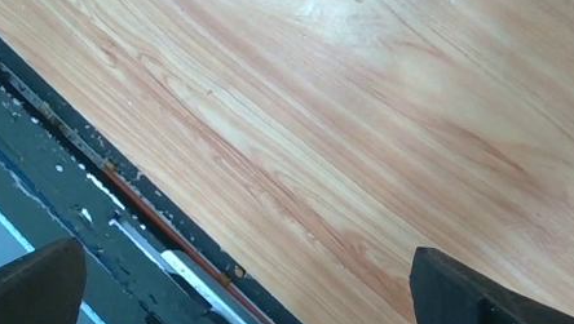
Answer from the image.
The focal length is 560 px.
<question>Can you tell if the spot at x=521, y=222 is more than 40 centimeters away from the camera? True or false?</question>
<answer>False</answer>
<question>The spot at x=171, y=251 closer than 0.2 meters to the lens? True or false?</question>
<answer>False</answer>
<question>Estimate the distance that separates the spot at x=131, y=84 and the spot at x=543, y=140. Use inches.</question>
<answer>10.1 inches</answer>
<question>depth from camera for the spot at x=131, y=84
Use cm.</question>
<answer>37.5 centimeters</answer>
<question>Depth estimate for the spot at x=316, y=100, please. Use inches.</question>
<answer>12.1 inches</answer>
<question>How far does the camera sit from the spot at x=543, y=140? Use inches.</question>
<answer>10.0 inches</answer>
